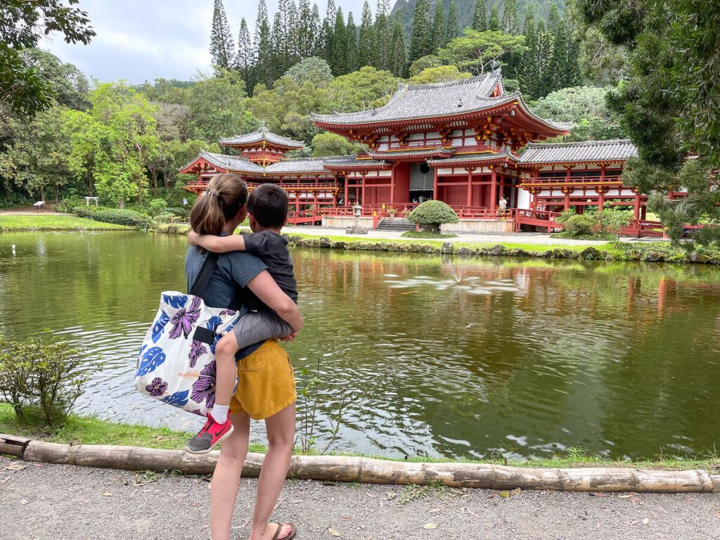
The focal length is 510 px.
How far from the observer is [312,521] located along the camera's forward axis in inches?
107

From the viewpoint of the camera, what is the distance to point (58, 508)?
9.04 feet

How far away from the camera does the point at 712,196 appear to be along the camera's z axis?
7707 mm

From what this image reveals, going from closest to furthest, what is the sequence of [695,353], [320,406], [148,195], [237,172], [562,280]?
[320,406] → [695,353] → [562,280] → [237,172] → [148,195]

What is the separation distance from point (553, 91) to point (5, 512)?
2083 inches

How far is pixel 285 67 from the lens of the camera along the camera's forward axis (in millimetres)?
64500

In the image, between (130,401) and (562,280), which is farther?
(562,280)

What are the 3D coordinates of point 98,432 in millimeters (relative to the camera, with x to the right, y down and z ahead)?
(-2011, 1253, 3930)

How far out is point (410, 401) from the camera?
523cm

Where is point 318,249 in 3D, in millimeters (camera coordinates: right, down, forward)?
(-1782, -884, 21750)

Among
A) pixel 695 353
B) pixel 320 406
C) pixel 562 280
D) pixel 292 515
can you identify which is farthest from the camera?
pixel 562 280

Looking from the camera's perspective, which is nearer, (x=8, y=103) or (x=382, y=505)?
(x=382, y=505)

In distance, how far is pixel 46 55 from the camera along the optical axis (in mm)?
43500

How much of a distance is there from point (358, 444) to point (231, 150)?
156 ft

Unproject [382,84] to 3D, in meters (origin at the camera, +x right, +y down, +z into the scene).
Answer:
(2.27, -18.51, 50.81)

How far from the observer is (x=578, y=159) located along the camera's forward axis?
80.5 ft

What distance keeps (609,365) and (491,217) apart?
1943 cm

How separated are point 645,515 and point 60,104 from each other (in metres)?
51.9

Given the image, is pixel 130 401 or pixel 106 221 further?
pixel 106 221

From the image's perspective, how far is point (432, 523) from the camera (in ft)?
8.81

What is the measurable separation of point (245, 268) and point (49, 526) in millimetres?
1738

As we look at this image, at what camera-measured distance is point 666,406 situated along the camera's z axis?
16.8 ft

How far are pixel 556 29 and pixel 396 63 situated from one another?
18.2 metres
